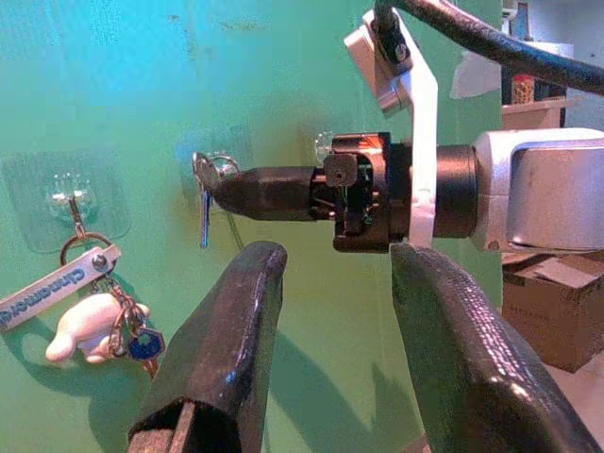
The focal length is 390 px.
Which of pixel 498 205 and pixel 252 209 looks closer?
pixel 498 205

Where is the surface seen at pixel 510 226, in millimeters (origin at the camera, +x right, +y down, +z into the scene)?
(91, 0, 168)

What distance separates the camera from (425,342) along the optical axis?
7.9 cm

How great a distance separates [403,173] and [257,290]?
0.119 m

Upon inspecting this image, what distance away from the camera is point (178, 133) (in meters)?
0.247

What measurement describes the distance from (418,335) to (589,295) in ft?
4.794

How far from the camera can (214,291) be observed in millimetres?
75

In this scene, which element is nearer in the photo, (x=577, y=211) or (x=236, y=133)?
(x=577, y=211)

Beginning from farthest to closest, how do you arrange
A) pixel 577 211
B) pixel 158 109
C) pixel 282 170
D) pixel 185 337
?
pixel 158 109 > pixel 282 170 > pixel 577 211 > pixel 185 337

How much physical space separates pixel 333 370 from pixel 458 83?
0.301 metres

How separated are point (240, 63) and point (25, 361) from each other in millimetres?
224

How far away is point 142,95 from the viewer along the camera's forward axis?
23.3 cm

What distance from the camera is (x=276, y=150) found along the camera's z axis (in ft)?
0.930

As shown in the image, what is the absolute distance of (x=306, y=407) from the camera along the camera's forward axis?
0.323 m

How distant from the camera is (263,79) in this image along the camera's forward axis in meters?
0.273

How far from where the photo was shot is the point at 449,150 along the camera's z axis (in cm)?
18.0

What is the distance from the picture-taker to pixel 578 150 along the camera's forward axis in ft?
0.497

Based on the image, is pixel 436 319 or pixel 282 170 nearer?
pixel 436 319

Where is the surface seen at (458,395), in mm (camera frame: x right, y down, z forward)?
(26, 28, 63)

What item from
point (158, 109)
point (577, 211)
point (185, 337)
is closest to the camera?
point (185, 337)

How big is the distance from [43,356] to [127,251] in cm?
7.3

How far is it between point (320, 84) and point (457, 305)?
260mm

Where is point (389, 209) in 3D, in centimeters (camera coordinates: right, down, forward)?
(3.9, -0.8, 17.6)
